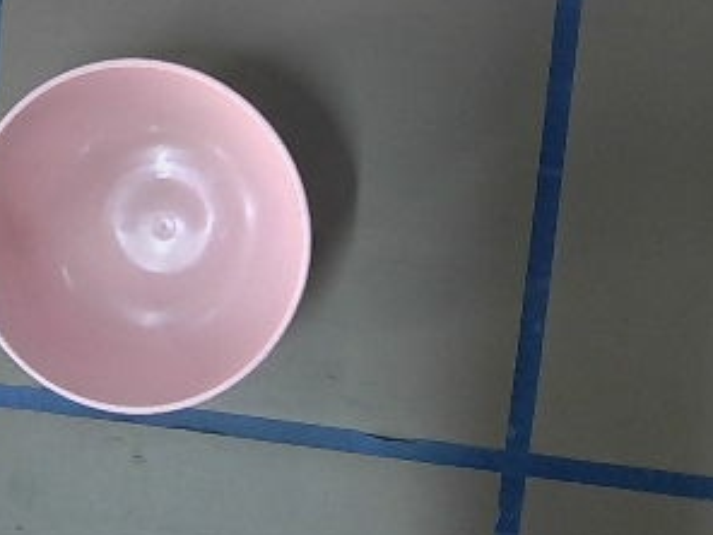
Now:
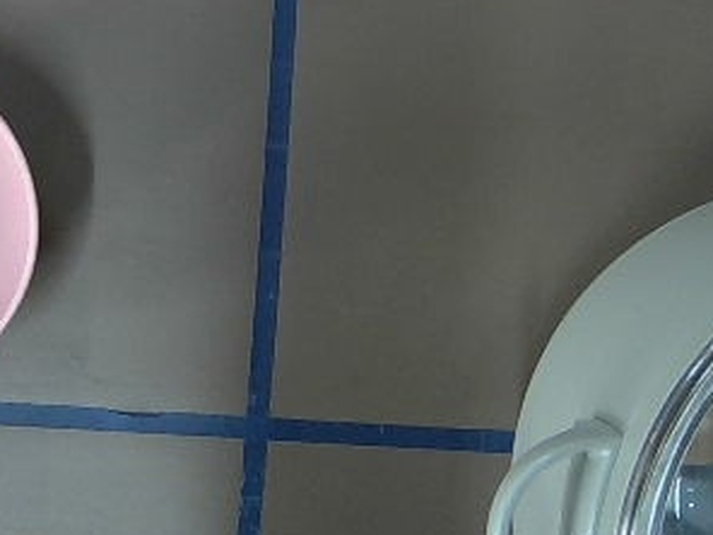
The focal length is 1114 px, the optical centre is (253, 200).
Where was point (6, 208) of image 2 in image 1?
[278, 228]
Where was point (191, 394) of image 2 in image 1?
[448, 422]
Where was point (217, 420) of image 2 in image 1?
[474, 452]
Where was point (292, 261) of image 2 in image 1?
[562, 292]
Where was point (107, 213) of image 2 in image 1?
[370, 233]
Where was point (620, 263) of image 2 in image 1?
out of view
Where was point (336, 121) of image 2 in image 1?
[616, 148]
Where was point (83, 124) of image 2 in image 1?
[350, 142]
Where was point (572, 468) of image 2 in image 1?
out of view
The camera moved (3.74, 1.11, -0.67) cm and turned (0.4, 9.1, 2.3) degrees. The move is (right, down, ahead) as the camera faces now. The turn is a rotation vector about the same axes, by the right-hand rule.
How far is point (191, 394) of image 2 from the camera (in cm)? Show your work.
Match in image 1: (448, 422)
Lens distortion: small
Without the rotation = (448, 422) rotated by (-0.4, -9.1, -2.3) degrees = (278, 422)
Parallax in x = 278 − 191 = 87 px
Pixels from centre = 278 − 253 = 25 px
Depth = (focal length × move right − pixels from centre × move ahead) / parallax = (1114 × 3.74 − 25 × (-0.67)) / 87 = (4166.36 − (-16.75)) / 87 = 4183.11 / 87 = 48.1 cm
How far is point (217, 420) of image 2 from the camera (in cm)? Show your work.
Match in image 1: (474, 452)
Lens distortion: small
Without the rotation = (474, 452) rotated by (-0.4, -9.1, -2.3) degrees = (304, 450)
Parallax in x = 304 − 217 = 87 px
Pixels from centre = 304 − 253 = 51 px
Depth = (focal length × move right − pixels from centre × move ahead) / parallax = (1114 × 3.74 − 51 × (-0.67)) / 87 = (4166.36 − (-34.17)) / 87 = 4200.53 / 87 = 48.3 cm
